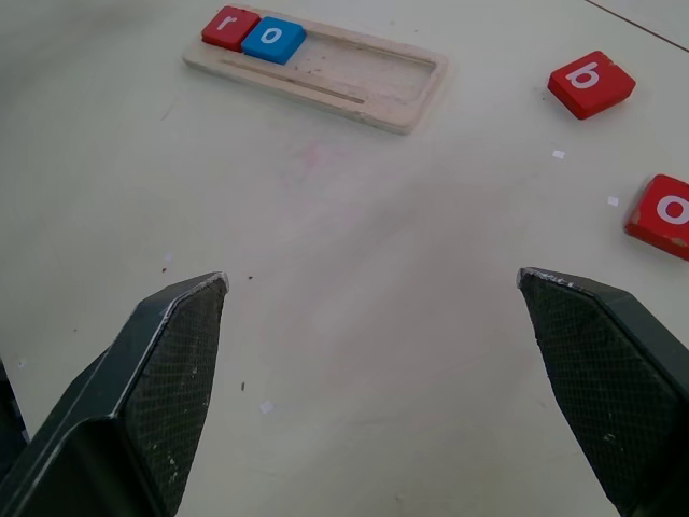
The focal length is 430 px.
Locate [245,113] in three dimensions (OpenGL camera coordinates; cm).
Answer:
(-5.7, 8.9, -26.0)

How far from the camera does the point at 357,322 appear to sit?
191mm

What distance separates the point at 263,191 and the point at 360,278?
0.076 m

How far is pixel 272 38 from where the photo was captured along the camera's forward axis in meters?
0.276

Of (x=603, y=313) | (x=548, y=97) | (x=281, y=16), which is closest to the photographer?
(x=603, y=313)

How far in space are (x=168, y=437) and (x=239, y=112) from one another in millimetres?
230

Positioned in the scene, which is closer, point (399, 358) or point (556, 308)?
point (556, 308)

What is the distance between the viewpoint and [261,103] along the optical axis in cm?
26.0

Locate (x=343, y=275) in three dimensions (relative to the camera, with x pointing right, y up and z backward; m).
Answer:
(0.003, -0.008, -0.201)

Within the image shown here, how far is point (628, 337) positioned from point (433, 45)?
232mm

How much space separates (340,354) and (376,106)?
141 mm

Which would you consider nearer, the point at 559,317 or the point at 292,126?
the point at 559,317

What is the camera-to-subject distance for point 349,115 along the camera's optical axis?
0.242 metres

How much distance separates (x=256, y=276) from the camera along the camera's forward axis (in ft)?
0.692

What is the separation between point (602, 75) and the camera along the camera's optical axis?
21.6cm

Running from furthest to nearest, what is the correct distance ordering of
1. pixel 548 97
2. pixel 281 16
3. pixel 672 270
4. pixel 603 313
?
1. pixel 281 16
2. pixel 548 97
3. pixel 672 270
4. pixel 603 313

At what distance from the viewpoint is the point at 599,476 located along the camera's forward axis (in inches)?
2.87

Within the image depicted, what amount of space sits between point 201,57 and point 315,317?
20.4 cm

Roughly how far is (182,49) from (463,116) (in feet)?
0.671

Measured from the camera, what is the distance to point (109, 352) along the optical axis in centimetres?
6.4

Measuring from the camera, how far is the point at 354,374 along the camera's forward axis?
7.17 inches

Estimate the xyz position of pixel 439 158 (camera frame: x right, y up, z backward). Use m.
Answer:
(0.052, 0.051, -0.219)

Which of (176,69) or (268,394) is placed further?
(176,69)
